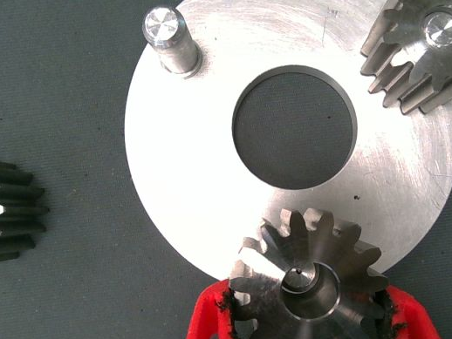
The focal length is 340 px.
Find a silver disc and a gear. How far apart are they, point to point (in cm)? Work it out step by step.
Silver disc: at (203, 199), depth ~ 13.7 cm
Gear: at (305, 277), depth ~ 9.2 cm
Offset across the image ~ 4.3 cm
Depth offset = 13.7 - 9.2 = 4.5 cm
Total distance = sqrt(offset across the image**2 + depth offset**2) = sqrt(4.3**2 + 4.5**2) = 6.2 cm
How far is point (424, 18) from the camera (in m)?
0.106
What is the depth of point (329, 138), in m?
0.142
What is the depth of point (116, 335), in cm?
14.2
